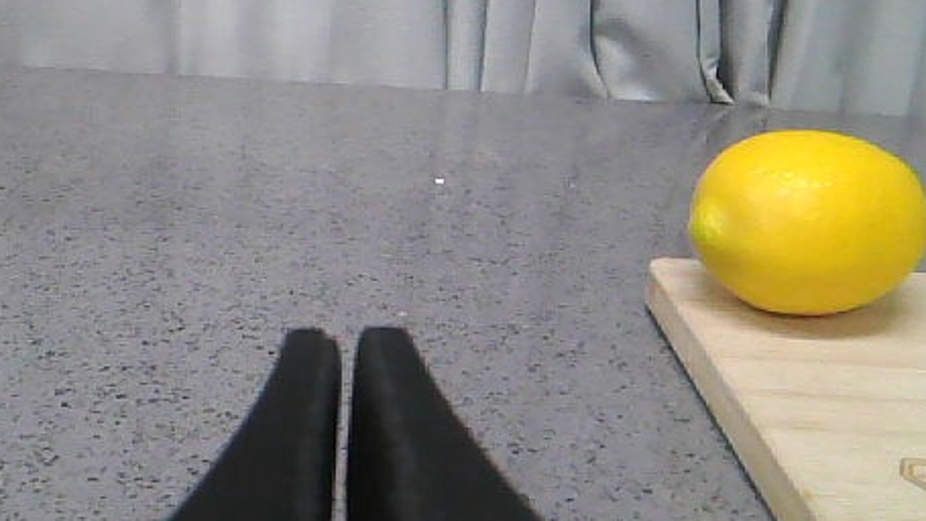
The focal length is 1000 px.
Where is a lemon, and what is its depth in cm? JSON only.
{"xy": [811, 220], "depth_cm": 33.3}
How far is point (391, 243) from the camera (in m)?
0.455
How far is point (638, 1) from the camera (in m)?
0.712
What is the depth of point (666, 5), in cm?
70.6
